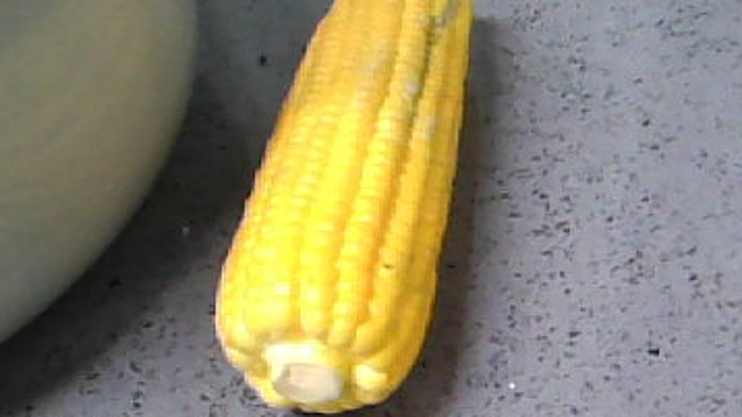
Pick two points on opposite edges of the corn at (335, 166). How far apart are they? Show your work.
Physical span ≈ 4.6 cm
Edges: (265, 155), (451, 186)
Apparent span = √((451 − 265)² + (186 − 155)²) = 189 px
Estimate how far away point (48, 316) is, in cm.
27.6
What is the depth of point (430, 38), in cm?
27.2
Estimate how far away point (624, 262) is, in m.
0.273
